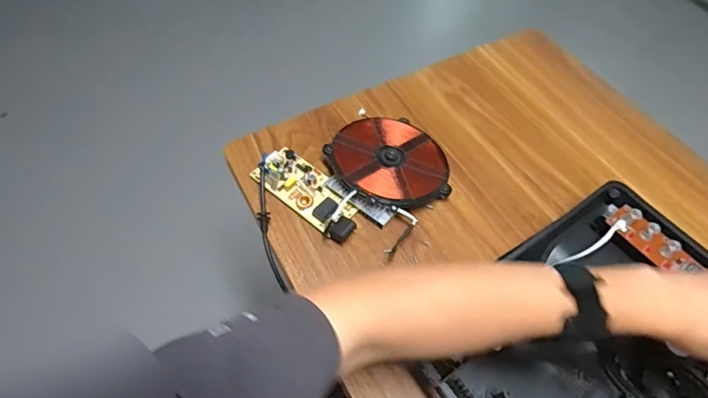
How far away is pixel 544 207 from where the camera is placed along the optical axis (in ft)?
1.97

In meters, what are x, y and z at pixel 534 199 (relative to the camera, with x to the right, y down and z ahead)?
(0.238, 0.000, 0.610)

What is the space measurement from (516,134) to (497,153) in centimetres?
5.0

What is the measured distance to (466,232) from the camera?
0.57 m

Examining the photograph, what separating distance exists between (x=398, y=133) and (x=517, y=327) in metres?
0.36

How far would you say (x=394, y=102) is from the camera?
0.70 meters

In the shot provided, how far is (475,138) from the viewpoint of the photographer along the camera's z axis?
2.237ft

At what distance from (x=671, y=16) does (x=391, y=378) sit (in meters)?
2.35

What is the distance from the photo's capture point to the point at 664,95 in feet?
7.05

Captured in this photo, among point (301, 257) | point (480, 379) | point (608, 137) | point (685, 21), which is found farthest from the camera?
point (685, 21)

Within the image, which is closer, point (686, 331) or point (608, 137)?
point (686, 331)

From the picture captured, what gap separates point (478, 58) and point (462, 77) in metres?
0.05

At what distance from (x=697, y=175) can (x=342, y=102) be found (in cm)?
50.6

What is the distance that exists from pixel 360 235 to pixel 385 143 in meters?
0.14

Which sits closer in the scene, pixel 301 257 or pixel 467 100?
pixel 301 257

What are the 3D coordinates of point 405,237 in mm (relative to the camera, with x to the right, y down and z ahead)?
(63, 47, 560)

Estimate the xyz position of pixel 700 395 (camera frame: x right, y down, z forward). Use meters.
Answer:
(0.342, 0.194, 0.469)

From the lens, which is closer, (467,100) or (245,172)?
(245,172)

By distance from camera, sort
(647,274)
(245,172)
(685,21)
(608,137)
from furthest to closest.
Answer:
1. (685,21)
2. (608,137)
3. (245,172)
4. (647,274)

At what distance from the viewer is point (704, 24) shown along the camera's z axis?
80.36 inches

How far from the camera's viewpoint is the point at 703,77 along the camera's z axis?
206.0cm

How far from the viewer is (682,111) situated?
210.9 centimetres

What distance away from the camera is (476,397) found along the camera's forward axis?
0.45 meters
